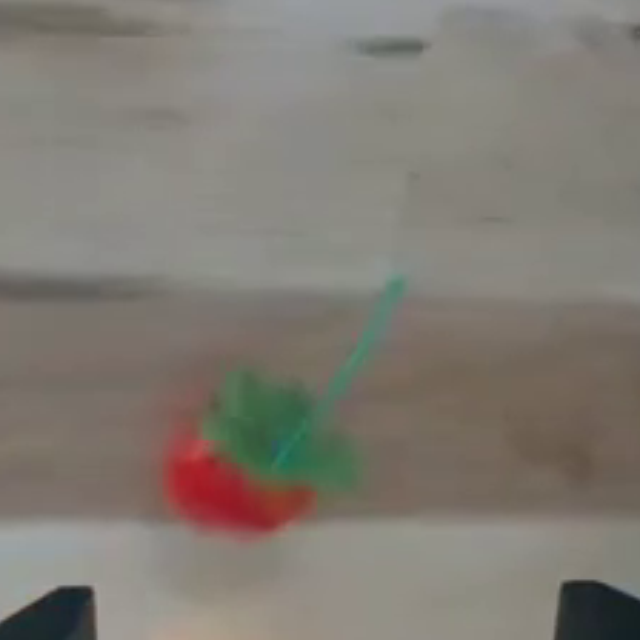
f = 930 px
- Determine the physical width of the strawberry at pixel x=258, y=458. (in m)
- 0.031 meters
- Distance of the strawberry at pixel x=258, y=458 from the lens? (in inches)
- 6.6 inches
